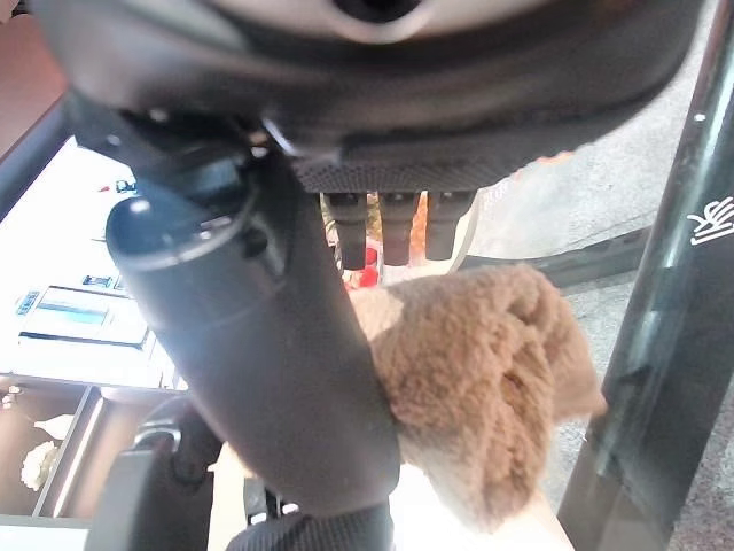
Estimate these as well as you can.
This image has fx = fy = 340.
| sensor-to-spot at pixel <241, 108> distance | 2 inches |
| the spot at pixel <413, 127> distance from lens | 2 inches |
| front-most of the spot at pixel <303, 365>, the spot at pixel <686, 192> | The spot at pixel <303, 365> |
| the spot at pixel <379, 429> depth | 3 inches |
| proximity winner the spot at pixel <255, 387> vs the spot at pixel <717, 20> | The spot at pixel <255, 387> |
